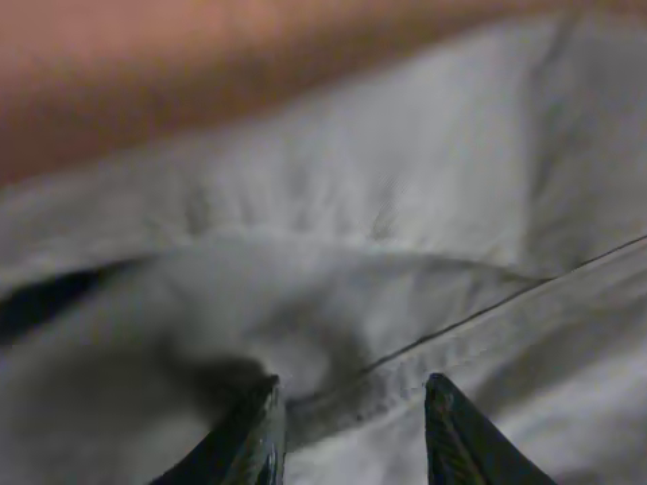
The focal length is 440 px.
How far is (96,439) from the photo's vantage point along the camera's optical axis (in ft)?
0.396

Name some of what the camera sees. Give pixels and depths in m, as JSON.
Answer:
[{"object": "cloth", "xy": [467, 202], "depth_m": 0.146}]

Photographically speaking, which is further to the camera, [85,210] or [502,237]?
[502,237]

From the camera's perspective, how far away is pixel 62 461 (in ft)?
0.391

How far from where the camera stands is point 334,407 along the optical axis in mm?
132

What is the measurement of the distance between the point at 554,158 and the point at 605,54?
0.048 metres

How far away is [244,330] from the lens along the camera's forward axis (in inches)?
5.12

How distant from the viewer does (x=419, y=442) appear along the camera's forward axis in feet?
0.440

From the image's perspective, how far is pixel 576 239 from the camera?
6.03 inches

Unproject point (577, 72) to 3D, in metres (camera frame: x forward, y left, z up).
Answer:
(0.157, -0.096, 0.065)

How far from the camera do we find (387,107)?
0.465ft

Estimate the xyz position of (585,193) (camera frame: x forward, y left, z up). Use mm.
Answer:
(156, -98, 18)

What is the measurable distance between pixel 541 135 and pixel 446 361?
88mm

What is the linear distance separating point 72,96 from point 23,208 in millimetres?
34

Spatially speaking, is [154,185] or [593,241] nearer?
[154,185]

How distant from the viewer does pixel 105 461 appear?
4.76 inches

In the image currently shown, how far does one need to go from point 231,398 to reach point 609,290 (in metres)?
0.136
